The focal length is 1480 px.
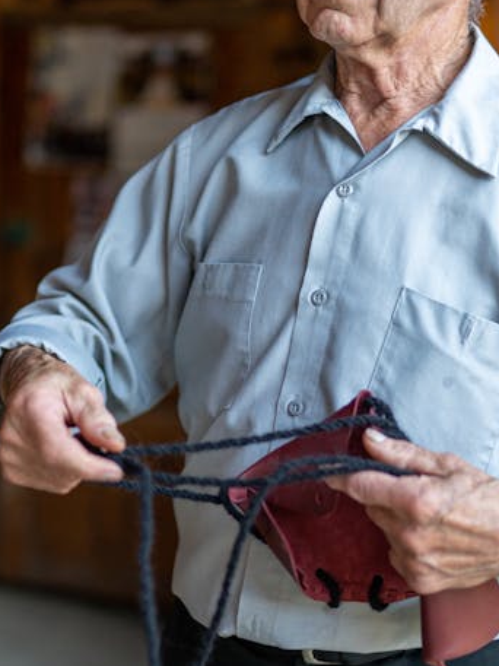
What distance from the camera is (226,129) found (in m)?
1.45

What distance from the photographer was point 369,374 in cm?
126

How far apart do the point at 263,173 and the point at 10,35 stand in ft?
12.3

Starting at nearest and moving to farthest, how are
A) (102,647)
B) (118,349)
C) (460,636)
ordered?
1. (460,636)
2. (118,349)
3. (102,647)

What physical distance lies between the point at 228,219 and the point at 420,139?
0.65 ft

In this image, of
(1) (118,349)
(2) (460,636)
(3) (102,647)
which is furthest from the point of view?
(3) (102,647)

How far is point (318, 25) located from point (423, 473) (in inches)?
16.6

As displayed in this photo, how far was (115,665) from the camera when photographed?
13.7 ft

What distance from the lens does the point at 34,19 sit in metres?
4.82

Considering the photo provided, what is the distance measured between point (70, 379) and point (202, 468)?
17 centimetres

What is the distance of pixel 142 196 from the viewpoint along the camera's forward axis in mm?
1465

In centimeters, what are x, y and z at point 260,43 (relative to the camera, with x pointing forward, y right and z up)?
(445, 3, 88)

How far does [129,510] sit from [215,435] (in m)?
3.38

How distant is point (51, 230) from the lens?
489 cm

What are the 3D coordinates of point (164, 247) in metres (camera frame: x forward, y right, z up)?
(1.44, -0.08, 0.08)

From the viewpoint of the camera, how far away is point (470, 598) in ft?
3.91

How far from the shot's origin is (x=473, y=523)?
1.06 meters

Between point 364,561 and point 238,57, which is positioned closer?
point 364,561

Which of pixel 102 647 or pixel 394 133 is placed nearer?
pixel 394 133

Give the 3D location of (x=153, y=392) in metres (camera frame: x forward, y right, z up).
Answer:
(1.50, -0.10, -0.06)

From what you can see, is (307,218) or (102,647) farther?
(102,647)

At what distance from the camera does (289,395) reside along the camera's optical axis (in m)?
1.28

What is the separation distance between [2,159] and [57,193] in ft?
0.83
